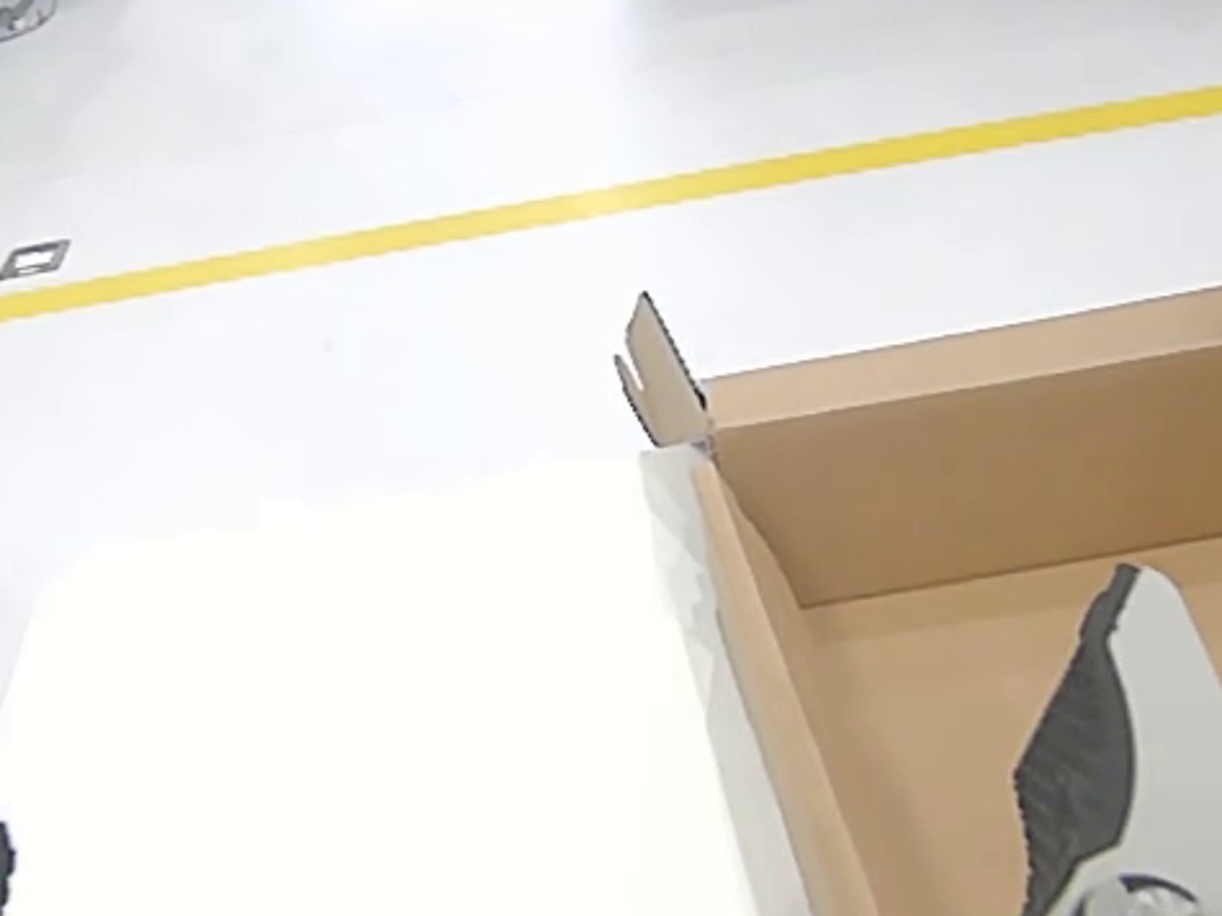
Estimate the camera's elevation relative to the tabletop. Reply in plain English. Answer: The camera is at 30.5 centimeters.
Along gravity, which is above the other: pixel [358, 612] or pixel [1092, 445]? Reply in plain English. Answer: Pixel [1092, 445] is higher.
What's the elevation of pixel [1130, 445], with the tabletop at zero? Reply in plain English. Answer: It's 2.8 centimeters up.
